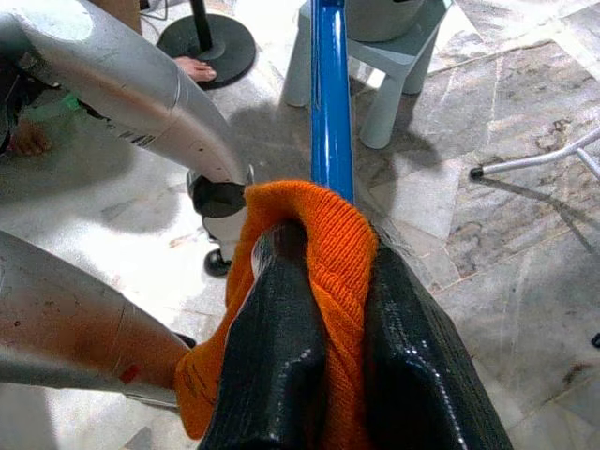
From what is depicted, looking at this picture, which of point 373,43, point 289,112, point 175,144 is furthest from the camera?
point 289,112

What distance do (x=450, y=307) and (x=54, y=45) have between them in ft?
2.913

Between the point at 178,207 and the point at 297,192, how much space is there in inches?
36.36

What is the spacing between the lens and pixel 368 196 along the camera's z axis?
3.290 feet

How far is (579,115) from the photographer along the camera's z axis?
116.2 centimetres

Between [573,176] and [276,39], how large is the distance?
982mm

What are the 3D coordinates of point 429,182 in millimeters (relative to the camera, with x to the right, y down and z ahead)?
(355, -104, 1030)

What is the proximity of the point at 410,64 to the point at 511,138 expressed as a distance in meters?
0.467

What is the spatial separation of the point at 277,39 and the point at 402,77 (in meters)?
0.524

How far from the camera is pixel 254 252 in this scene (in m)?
0.082

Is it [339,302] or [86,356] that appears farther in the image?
[86,356]

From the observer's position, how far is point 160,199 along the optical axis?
0.955 metres

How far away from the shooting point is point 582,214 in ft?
3.366

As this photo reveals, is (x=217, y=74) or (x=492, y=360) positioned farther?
(x=217, y=74)

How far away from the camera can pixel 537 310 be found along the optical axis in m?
0.911

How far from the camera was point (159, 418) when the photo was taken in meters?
0.756

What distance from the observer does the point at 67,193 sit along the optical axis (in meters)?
0.947

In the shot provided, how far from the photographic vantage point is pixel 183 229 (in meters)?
0.928

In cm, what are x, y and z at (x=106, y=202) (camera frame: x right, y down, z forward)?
(-48.1, -4.4, 94.3)

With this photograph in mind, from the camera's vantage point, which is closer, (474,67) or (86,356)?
(86,356)

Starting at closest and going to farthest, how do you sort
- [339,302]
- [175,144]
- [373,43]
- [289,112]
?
[339,302] < [175,144] < [373,43] < [289,112]

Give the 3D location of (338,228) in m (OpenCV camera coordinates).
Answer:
(0.007, 0.001, 0.068)

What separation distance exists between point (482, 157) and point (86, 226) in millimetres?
1068
